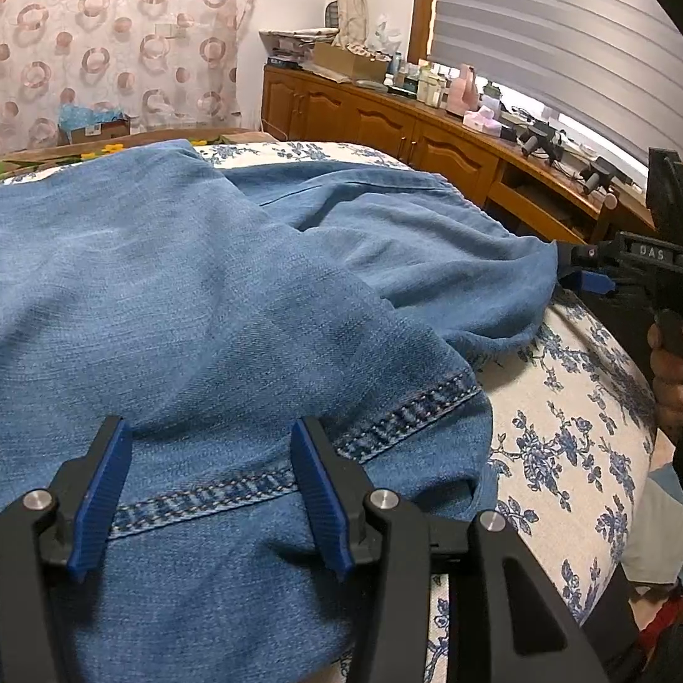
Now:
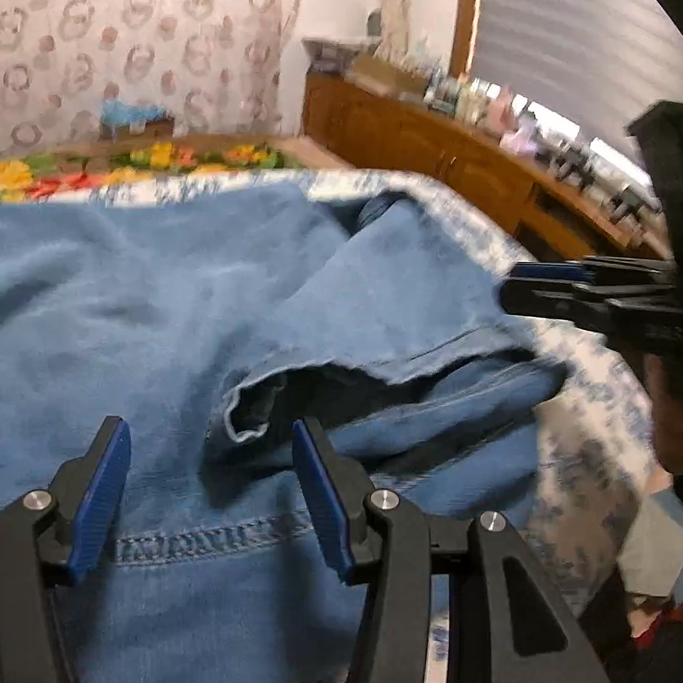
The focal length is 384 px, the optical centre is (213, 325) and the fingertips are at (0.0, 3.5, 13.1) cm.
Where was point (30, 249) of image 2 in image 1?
out of view
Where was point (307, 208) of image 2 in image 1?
[186, 163]
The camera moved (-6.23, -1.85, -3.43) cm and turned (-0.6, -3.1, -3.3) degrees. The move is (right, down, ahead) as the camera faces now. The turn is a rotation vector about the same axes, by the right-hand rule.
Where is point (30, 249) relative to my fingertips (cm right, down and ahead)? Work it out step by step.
Same point in image 1: out of view, so can't triangulate
Depth by eye ≈ 18.2 cm
Right of the camera ≈ -9.6 cm
Down from the camera ≈ -4.0 cm
From the fingertips = (right, down, depth) - fingertips = (-9.6, -4.0, 18.2) - (0.0, 3.5, 13.1) = (-9.6, -7.5, 5.1) cm
Is that point where the fingertips would close? no
